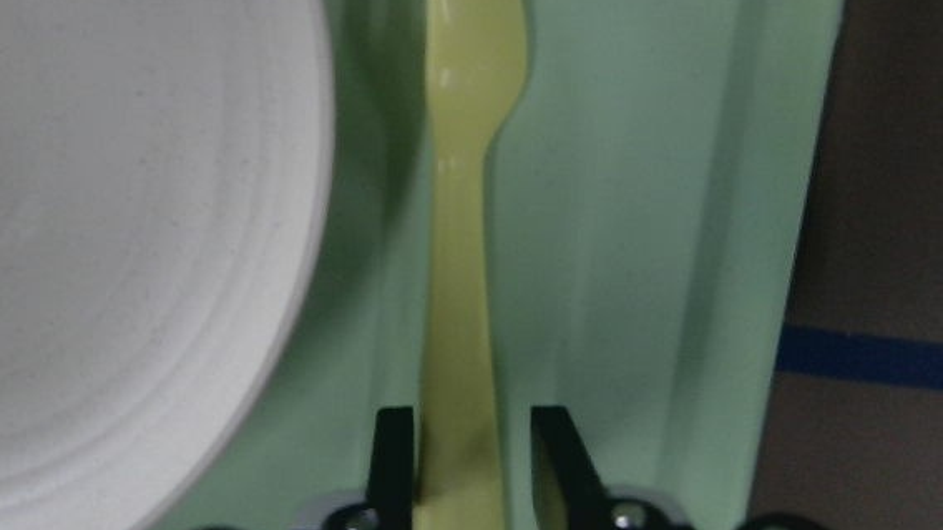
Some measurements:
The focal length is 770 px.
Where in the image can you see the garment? can't see any garment
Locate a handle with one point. (x=467, y=459)
